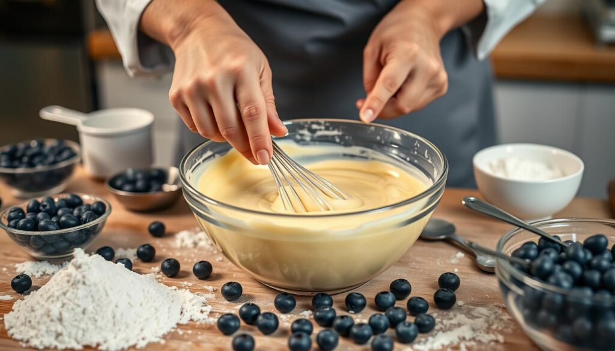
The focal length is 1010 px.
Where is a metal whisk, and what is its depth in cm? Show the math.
Position in the image: (301, 180)
Edge pixels: (270, 161), (332, 208)
Apparent size = sqrt((332 - 270)^2 + (208 - 161)^2) = 78 px
True size: about 6.7 cm
Depth = focal length * true size / apparent size = 1010 * 6.7 / 78 = 86.8 cm
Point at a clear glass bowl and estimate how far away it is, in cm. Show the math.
Position in the image: (305, 233)
Edge pixels: (209, 235), (443, 187)
Apparent size = sqrt((443 - 209)^2 + (235 - 187)^2) = 239 px
True size: about 18.9 cm
Depth = focal length * true size / apparent size = 1010 * 18.9 / 239 = 79.9 cm
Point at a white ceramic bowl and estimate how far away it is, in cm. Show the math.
Position in the image: (529, 191)
Edge pixels: (475, 176), (579, 184)
Apparent size = sqrt((579 - 475)^2 + (184 - 176)^2) = 104 px
True size: about 9.8 cm
Depth = focal length * true size / apparent size = 1010 * 9.8 / 104 = 95.2 cm
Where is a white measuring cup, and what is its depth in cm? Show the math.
Position in the image: (109, 137)
Edge pixels: (39, 114), (152, 152)
Apparent size = sqrt((152 - 39)^2 + (152 - 114)^2) = 119 px
True size: about 12.9 cm
Depth = focal length * true size / apparent size = 1010 * 12.9 / 119 = 109.5 cm
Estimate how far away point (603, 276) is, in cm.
73.1
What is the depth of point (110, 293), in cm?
77.6
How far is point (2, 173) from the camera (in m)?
1.017
